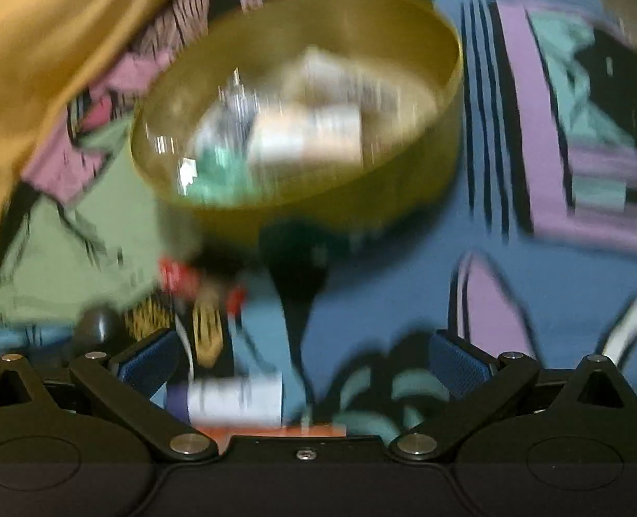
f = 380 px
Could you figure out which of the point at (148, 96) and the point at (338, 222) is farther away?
The point at (148, 96).
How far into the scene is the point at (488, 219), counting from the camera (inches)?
About 9.8in.
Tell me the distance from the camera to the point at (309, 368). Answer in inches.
About 9.2in.
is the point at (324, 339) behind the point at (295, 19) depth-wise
No.
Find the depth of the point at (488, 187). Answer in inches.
About 10.2in.
